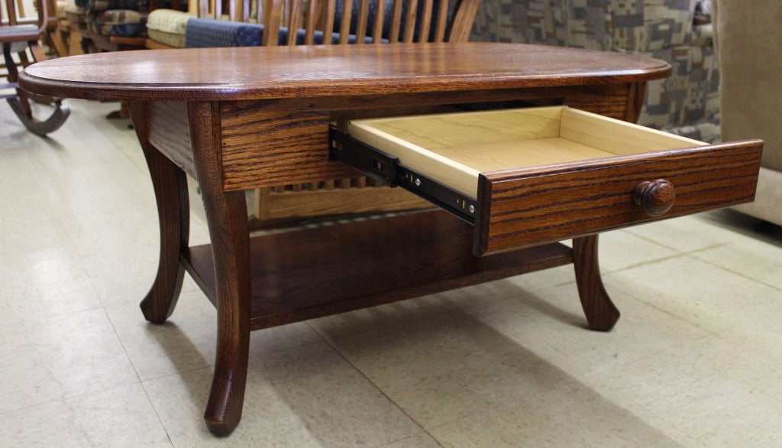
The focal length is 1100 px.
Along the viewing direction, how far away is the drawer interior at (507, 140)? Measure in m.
Around 1.8 meters.
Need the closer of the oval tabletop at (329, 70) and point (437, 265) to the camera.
The oval tabletop at (329, 70).
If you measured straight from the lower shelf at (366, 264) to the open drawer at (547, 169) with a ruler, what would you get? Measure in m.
Around 0.6 meters.
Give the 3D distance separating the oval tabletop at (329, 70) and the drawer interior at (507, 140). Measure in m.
Around 0.3 meters.
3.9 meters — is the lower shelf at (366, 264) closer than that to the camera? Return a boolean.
True
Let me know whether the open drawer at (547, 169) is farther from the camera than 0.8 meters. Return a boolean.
True
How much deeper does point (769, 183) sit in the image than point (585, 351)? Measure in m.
Around 0.6 meters.
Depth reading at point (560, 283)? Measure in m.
Around 2.4 meters.
